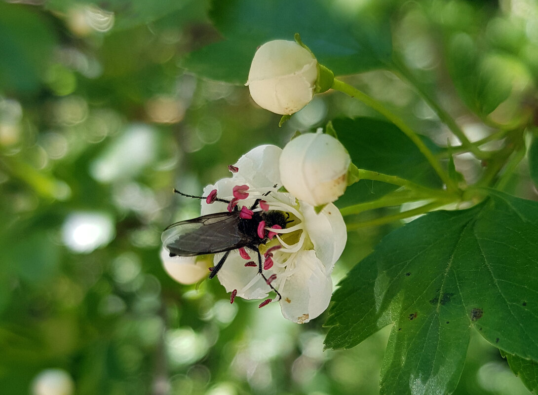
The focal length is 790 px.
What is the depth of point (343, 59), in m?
0.081
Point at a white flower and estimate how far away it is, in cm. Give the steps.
Position in the image: (293, 240)
Endpoints: (245, 155), (315, 316)
Size in pixels = √((315 − 245)² + (316 − 155)²) = 176 px
Actual size ≈ 1.5 cm
Depth = focal length × actual size / size in pixels = 790 × 1.5 / 176 = 6.7 cm
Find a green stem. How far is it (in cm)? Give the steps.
Position in the image: (398, 124)
Endpoints: (335, 78), (455, 186)
Size in pixels = √((455 − 335)² + (186 − 78)²) = 161 px
Actual size ≈ 1.4 cm
Depth = focal length × actual size / size in pixels = 790 × 1.4 / 161 = 6.9 cm
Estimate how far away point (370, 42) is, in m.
0.083
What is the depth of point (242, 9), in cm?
8.3
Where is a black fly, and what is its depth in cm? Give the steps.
Position in the image: (223, 233)
Endpoints: (161, 238), (285, 227)
Size in pixels = √((285 − 161)² + (238 − 227)²) = 124 px
Actual size ≈ 1.0 cm
Depth = focal length × actual size / size in pixels = 790 × 1.0 / 124 = 6.4 cm
